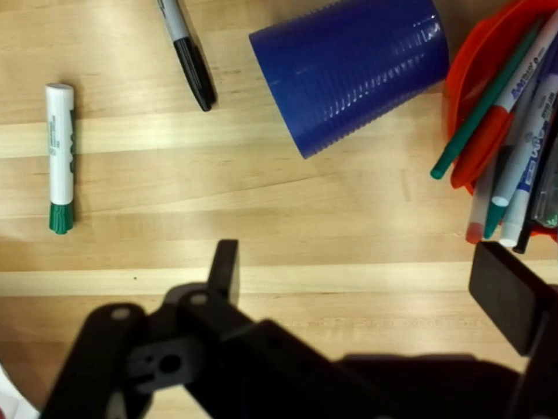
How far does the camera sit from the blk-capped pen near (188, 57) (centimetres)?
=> 28.8
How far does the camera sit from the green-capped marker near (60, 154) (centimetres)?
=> 31.8
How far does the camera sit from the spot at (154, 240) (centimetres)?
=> 35.5
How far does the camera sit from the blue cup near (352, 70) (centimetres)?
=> 22.7
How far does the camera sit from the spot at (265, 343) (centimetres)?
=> 9.0
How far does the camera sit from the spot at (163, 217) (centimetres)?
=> 34.7
